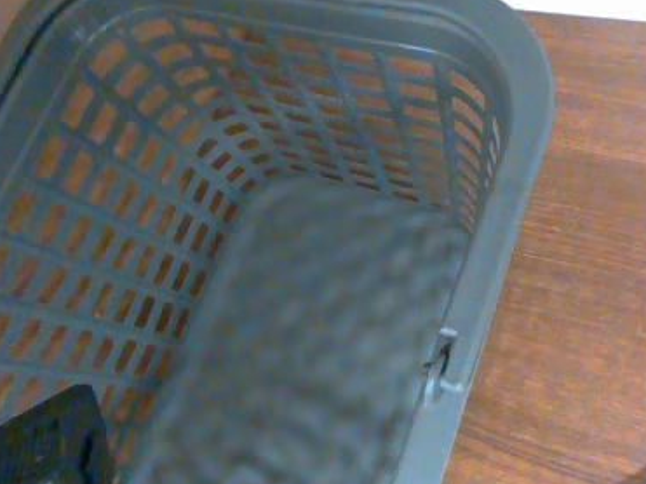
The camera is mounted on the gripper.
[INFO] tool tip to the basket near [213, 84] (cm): 36.6
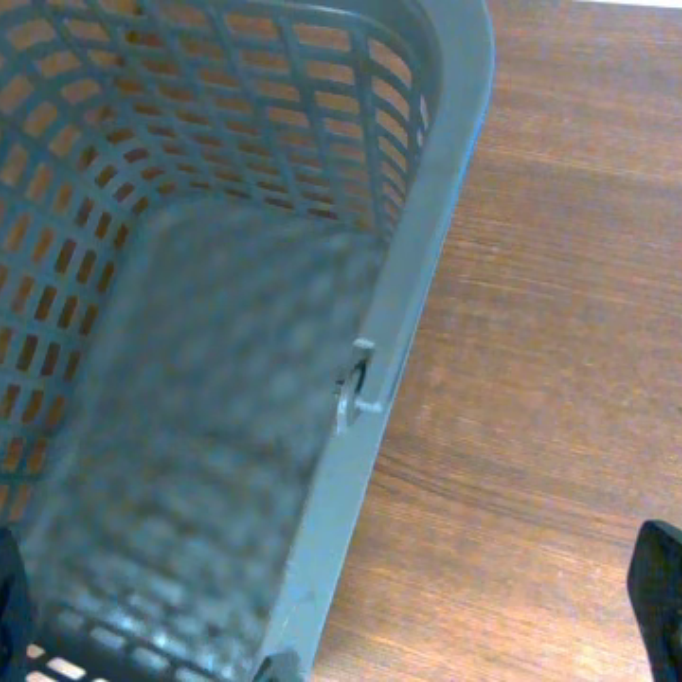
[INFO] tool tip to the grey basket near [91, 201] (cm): 42.4
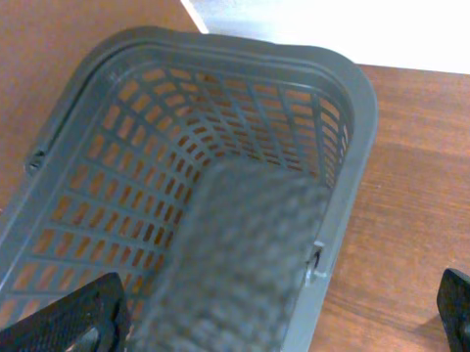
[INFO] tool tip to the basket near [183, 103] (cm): 36.7
